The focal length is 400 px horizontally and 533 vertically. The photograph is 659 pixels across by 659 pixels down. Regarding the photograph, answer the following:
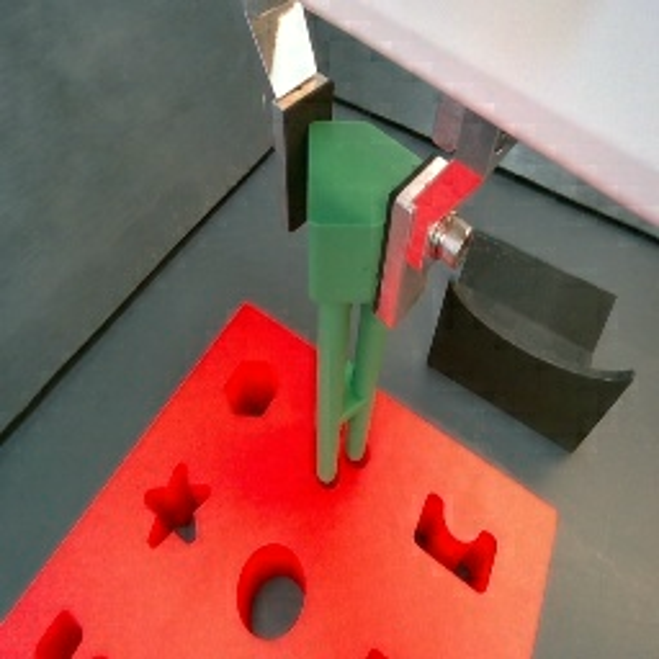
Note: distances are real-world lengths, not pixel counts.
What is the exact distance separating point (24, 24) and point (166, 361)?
8.97 inches

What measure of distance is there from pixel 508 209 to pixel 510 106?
40.7 cm

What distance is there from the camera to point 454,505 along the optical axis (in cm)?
22.9

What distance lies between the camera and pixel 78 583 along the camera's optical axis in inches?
8.16

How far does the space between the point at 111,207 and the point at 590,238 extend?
1.524 feet

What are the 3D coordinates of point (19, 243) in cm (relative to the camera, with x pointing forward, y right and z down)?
(30.6, -23.2, -5.1)

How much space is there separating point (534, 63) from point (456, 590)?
0.653 ft

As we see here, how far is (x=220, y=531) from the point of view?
0.221 meters

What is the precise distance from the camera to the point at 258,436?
24.8 cm

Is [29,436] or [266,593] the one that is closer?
[266,593]

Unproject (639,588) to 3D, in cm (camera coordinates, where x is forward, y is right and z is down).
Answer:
(25.4, 20.2, 12.2)

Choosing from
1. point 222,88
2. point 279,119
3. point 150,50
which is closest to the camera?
point 279,119

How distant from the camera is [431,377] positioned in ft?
1.080

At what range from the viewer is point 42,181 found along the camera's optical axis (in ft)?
1.047

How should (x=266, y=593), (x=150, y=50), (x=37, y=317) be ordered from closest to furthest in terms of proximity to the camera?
(x=266, y=593) → (x=37, y=317) → (x=150, y=50)

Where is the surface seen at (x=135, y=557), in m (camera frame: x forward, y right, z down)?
(0.213, -0.100, 0.090)

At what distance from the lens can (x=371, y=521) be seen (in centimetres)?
22.4

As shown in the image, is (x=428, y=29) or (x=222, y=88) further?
(x=222, y=88)

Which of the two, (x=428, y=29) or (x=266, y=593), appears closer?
(x=428, y=29)

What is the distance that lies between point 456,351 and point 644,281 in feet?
0.728

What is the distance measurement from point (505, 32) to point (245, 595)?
22.8 centimetres

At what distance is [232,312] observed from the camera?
359 millimetres

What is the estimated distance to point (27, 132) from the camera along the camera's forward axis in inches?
12.34
